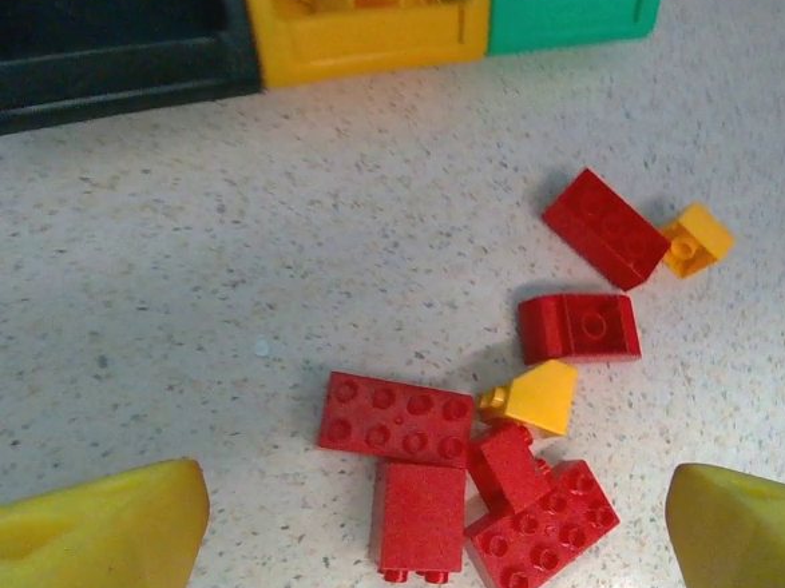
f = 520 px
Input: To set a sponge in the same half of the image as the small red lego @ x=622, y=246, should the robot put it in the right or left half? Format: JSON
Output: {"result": "right"}
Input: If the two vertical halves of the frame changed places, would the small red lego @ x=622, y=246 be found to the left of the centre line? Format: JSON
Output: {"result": "yes"}
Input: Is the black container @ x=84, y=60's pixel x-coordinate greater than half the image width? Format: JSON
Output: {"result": "no"}
